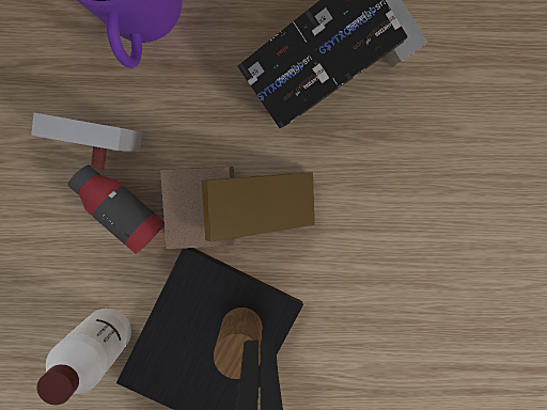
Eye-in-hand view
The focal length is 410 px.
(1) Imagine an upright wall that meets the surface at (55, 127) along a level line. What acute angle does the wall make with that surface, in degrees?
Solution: 90
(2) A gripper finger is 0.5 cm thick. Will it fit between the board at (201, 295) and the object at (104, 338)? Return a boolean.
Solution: true
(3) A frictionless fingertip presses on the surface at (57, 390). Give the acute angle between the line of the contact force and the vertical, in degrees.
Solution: 0
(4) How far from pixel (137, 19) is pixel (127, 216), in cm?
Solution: 18.3
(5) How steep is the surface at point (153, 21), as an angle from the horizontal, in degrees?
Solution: 90
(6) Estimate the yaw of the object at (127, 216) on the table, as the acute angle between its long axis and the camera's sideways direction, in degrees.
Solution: 43
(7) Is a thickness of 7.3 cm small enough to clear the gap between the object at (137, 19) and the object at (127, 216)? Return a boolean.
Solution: true
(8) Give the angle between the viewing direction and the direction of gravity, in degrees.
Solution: 7
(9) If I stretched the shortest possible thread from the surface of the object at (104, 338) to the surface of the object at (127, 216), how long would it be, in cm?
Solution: 7.8
